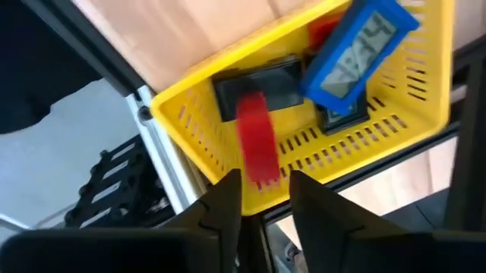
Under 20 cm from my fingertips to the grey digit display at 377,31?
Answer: yes
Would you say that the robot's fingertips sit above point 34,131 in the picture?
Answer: no
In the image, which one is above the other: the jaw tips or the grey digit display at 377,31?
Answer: the grey digit display at 377,31
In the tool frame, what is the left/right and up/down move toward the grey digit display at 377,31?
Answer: right by 5.9 cm and up by 6.3 cm
